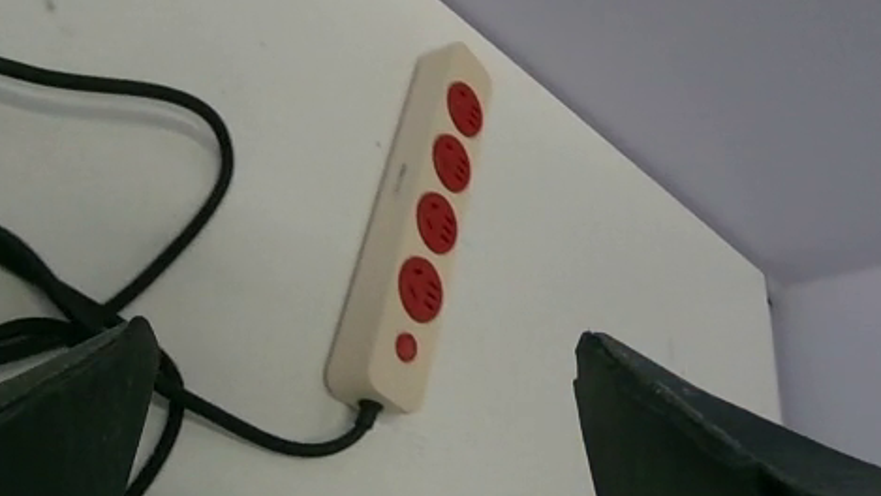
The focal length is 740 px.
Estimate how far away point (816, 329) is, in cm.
87.9
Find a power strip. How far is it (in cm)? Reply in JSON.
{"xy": [384, 346], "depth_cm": 37.2}
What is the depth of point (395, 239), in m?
0.403
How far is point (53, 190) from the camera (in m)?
0.306
